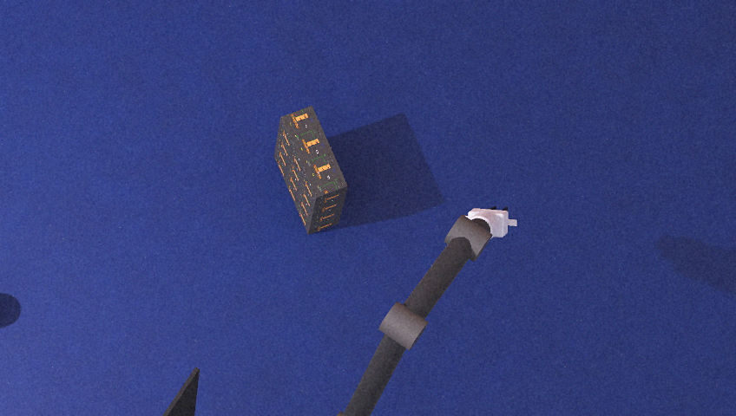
Check whether the distance from the camera to the box seen at x=310, y=170 exceeds 6.2 metres.
Answer: no
How far is it from the spot at pixel x=554, y=397 over to the spot at pixel x=74, y=172? I need it in m.
Answer: 0.97 metres
How far into the scene is the spot at pixel x=222, y=103, counting from the camera? I need it in m.
Answer: 4.89 metres
Does the spot at pixel x=554, y=397 lie beyond 11 metres of the camera?
Answer: no
From the camera, how far is the spot at pixel x=275, y=152? I need it in m.
Answer: 4.83 metres
